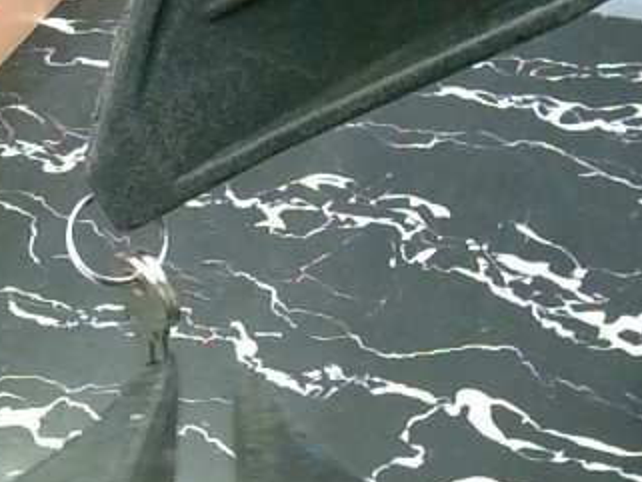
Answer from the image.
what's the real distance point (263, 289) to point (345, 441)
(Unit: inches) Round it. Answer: 3 in
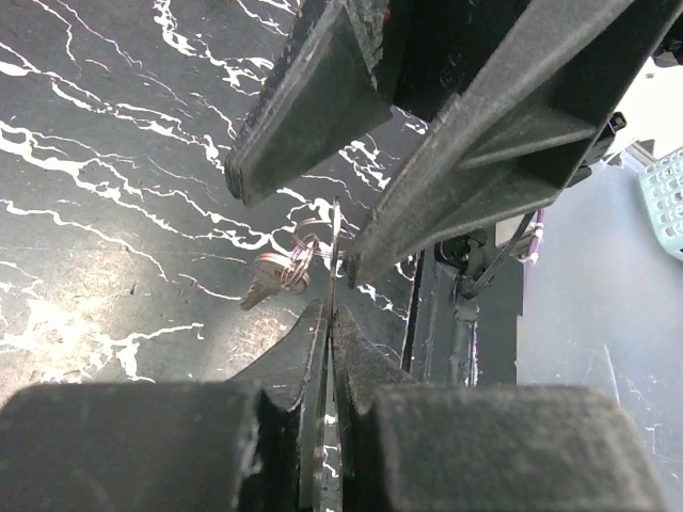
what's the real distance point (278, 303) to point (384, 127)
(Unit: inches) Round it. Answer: 9 in
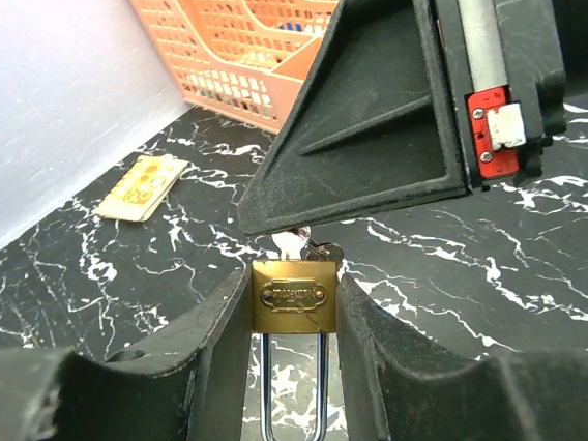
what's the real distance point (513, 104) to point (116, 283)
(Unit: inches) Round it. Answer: 16 in
